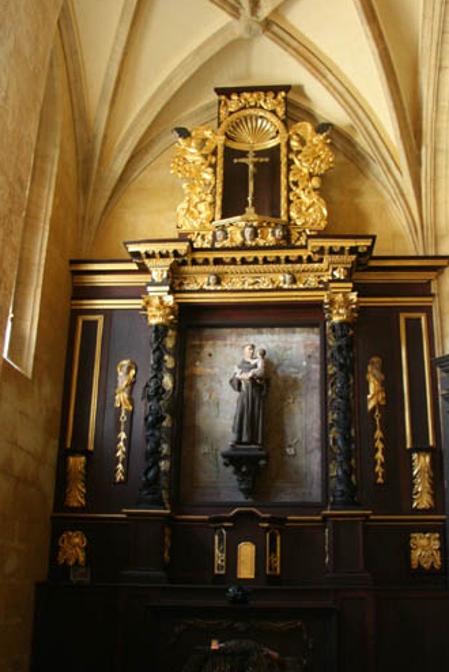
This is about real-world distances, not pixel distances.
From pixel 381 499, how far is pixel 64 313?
4.63 m

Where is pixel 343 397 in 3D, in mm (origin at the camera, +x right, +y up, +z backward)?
(1421, -740, -9498)

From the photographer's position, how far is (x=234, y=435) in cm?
957

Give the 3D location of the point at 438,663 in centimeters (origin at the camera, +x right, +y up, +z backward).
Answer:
(228, -349, -837)

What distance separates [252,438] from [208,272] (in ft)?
7.58

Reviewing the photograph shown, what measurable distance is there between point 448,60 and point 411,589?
6248 mm

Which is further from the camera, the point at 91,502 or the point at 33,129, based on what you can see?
the point at 91,502

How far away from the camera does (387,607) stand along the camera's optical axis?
28.3ft

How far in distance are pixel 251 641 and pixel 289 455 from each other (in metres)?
2.52

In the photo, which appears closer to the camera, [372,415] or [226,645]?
[226,645]

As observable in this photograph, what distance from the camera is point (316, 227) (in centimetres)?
1054

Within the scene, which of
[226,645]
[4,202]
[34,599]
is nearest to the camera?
[4,202]

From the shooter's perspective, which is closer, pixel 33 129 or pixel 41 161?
pixel 33 129

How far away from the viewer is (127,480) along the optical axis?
978cm

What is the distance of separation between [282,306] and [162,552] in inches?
137

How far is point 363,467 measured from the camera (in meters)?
9.60

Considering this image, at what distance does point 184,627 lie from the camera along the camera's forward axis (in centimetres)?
823

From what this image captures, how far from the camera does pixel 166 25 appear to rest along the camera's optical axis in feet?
34.9

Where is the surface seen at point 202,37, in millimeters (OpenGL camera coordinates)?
(-299, 4013, -10894)

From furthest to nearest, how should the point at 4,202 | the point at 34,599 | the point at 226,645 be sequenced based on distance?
1. the point at 34,599
2. the point at 226,645
3. the point at 4,202

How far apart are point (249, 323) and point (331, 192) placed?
2307 mm

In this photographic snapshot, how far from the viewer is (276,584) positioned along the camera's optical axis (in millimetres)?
8952

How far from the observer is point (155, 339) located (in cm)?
1004
